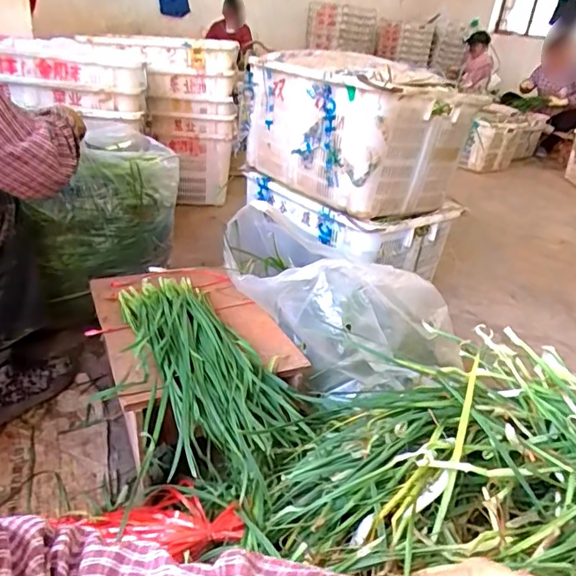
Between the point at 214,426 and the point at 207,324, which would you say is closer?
the point at 214,426

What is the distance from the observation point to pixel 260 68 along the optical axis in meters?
1.46

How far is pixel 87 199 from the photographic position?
1.15 metres

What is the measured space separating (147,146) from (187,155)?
2.417ft

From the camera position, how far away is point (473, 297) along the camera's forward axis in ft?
6.15

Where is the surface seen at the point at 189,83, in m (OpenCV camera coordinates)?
(-0.367, -0.761, 1.848)

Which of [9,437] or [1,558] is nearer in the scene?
[1,558]

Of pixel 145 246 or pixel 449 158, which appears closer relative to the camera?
pixel 145 246

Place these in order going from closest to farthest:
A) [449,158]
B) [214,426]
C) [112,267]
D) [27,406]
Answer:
[214,426], [27,406], [112,267], [449,158]

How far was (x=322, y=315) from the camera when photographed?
3.047 feet

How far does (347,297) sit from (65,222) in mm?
670

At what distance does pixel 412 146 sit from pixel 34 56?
1016mm

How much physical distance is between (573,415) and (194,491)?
1.854 feet

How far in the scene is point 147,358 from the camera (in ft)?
2.75

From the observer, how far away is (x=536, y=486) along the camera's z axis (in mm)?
642

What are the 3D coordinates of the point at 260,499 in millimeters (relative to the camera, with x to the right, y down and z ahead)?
(-41, 312, 730)

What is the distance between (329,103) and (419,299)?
60.3 cm

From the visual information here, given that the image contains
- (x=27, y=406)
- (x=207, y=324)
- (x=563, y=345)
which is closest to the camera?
(x=207, y=324)

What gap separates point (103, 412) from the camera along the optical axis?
3.699ft

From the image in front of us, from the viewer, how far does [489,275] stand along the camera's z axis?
2259 millimetres

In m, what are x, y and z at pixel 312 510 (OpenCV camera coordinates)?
(0.032, 0.289, 0.643)

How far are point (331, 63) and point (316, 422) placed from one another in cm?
108.8

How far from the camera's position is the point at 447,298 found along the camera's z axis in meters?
1.86
